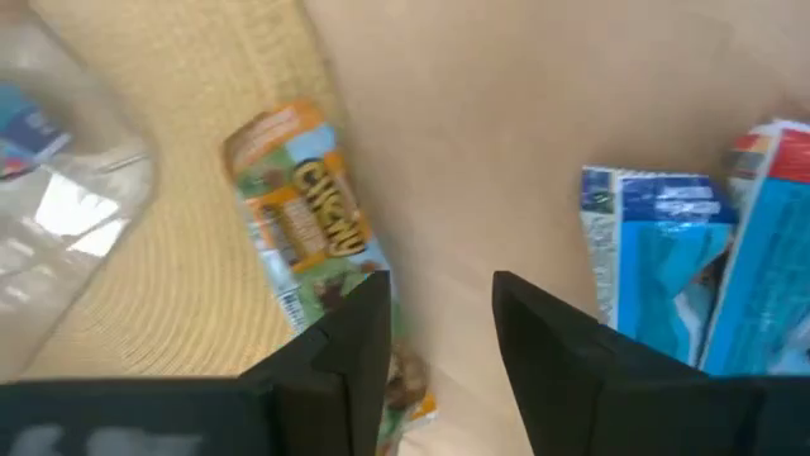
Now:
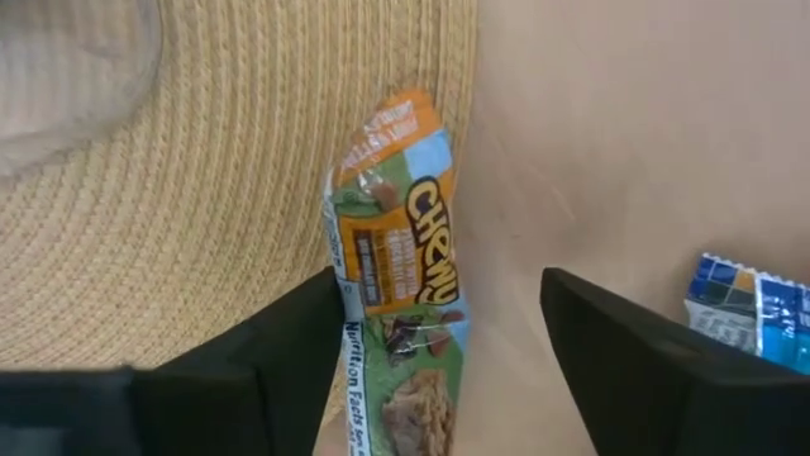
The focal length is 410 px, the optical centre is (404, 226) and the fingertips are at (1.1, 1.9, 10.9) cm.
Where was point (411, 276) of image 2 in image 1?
[315, 235]
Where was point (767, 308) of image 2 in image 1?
[628, 203]
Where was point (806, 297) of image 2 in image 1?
[664, 184]
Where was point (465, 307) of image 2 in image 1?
[381, 255]
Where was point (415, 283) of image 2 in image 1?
[320, 239]
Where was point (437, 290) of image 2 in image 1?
[342, 243]
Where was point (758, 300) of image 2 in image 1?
[623, 198]
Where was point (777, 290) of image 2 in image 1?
[639, 185]
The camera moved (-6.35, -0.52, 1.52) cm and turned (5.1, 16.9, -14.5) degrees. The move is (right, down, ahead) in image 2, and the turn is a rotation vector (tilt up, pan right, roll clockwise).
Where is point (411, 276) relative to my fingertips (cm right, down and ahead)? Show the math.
Same point in image 1: (315, 235)
Lens distortion: small
With the camera's turn undone = (315, 235) rotated by (-5.1, -16.9, 14.5) degrees = (172, 233)
Disparity in x = 172 - 411 = -239 px
Pixels from centre = 172 - 404 = -232 px
Depth = (focal length * move right - pixels from centre * move ahead) / disparity = (410 * (-6.35) - (-232) * 1.52) / (-239) = (-2603.5 - (-352.64)) / (-239) = -2250.86 / (-239) = 9.4 cm
Right of the camera = (x - centre x) * depth / focal length = (411 - 404) * 9.4 / 410 = 0.2 cm
Down from the camera = (y - centre y) * depth / focal length = (276 - 226) * 9.4 / 410 = 1.1 cm
From the fingertips = (right, down, depth) - fingertips = (0.2, 1.1, 9.4) - (1.1, 1.9, 10.9) = (-0.9, -0.8, -1.5) cm
Would the fingertips close on that exact spot? maybe
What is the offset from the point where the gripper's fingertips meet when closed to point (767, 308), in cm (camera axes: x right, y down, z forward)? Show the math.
Same point in image 1: (628, 203)
Lens distortion: small
With the camera's turn undone = (628, 203) rotated by (-5.1, -16.9, 14.5) degrees = (485, 277)
Disparity in x = 485 - 767 = -282 px
Pixels from centre = 485 - 404 = 81 px
Depth = (focal length * move right - pixels from centre * move ahead) / disparity = (410 * (-6.35) - 81 * 1.52) / (-282) = (-2603.5 - 123.12) / (-282) = -2726.62 / (-282) = 9.7 cm
Right of the camera ≈ 8.7 cm
Down from the camera ≈ 2.0 cm
From the fingertips = (right, down, depth) - fingertips = (8.7, 2.0, 9.7) - (1.1, 1.9, 10.9) = (7.6, 0.1, -1.2) cm
Would the fingertips close on that exact spot? no
